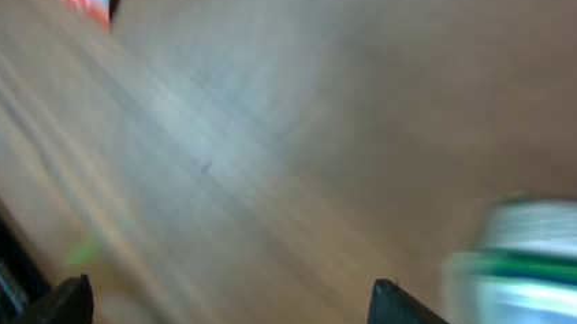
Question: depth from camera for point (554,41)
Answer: 11.4 cm

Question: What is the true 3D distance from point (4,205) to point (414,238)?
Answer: 32.7 cm

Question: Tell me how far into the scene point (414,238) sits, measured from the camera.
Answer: 14.9 cm

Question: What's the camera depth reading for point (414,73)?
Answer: 13.3 cm

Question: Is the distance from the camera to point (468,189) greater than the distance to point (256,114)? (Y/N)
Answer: N

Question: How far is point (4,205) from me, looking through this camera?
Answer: 33.4 cm

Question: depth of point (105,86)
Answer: 21.5 cm

